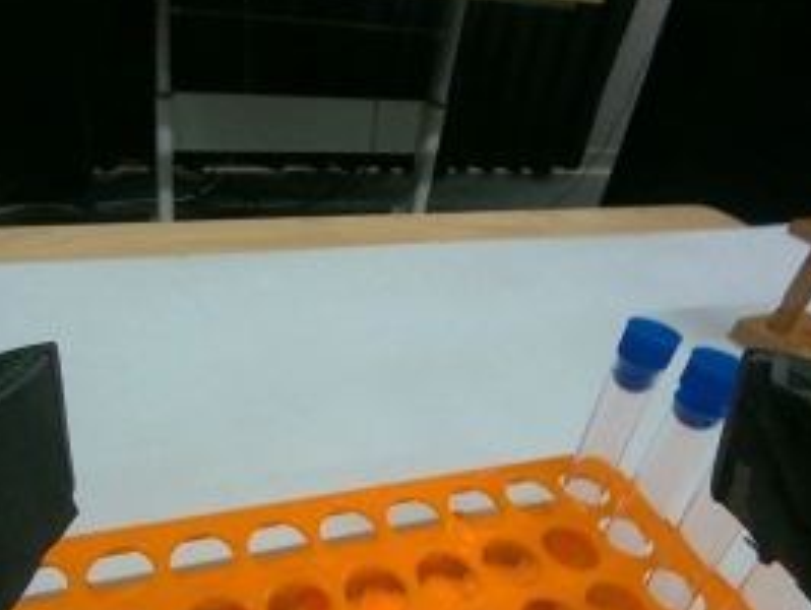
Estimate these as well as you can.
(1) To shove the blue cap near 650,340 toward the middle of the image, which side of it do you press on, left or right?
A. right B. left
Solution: A
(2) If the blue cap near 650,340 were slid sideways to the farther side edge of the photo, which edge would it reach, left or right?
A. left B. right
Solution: A
